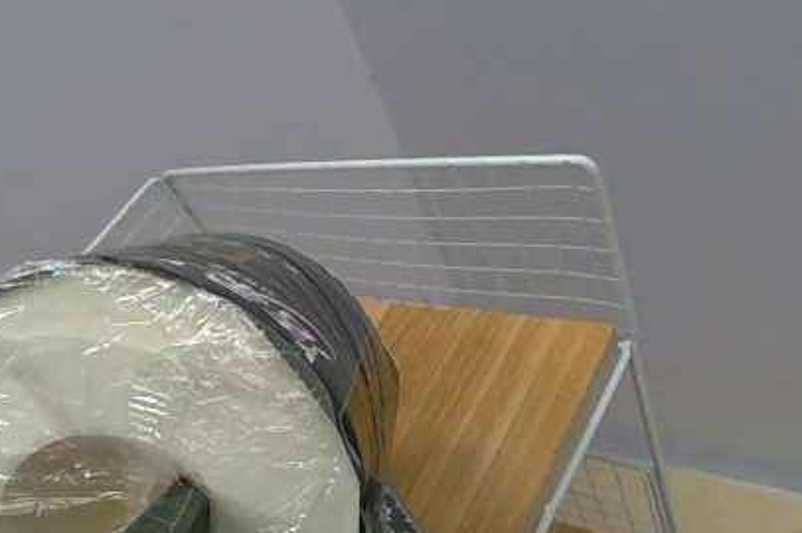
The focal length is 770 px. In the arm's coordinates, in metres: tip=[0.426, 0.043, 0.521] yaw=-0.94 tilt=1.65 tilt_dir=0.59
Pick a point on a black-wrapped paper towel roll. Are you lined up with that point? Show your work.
Black-wrapped paper towel roll: at (4, 439)
Going straight down, the gripper lands at: (288, 492)
Error right in the picture: about -0.036 m
Error up in the picture: about -0.005 m (as if seen from straight overhead; perspective puts the point's pixel above the landing spot)
Picture right, in the arm's axes = (cos(yaw), sin(yaw)) = (cos(-0.94), sin(-0.94)) = (0.590, -0.808)
Picture up, in the arm's axes = (-sin(yaw), cos(yaw)) = (0.808, 0.590)
Move = error right * picture right + error up * picture up = -0.036 * (0.590, -0.808) + (-0.005) * (0.808, 0.590) = (-0.025, 0.026) m
New position = tip + move = (0.426, 0.043) + (-0.025, 0.026) = (0.401, 0.069) m
Length of the move = sqrt((-0.025)^2 + 0.026^2) = 0.036 m
Lined up (within 0.02 m)? 0.036 >= 0.02, so no
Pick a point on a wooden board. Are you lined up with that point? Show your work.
Wooden board: at (500, 389)
Going straight down, the gripper lands at: (288, 492)
Error right in the picture: about 0.035 m
Error up in the picture: about 0.097 m
Picture right, in the arm's axes = (cos(yaw), sin(yaw)) = (cos(-0.94), sin(-0.94)) = (0.590, -0.808)
Picture up, in the arm's axes = (-sin(yaw), cos(yaw)) = (0.808, 0.590)
Move = error right * picture right + error up * picture up = 0.035 * (0.590, -0.808) + 0.097 * (0.808, 0.590) = (0.099, 0.029) m
New position = tip + move = (0.426, 0.043) + (0.099, 0.029) = (0.525, 0.072) m
Length of the move = sqrt(0.099^2 + 0.029^2) = 0.103 m
Lined up (within 0.02 m)? 0.103 >= 0.02, so no
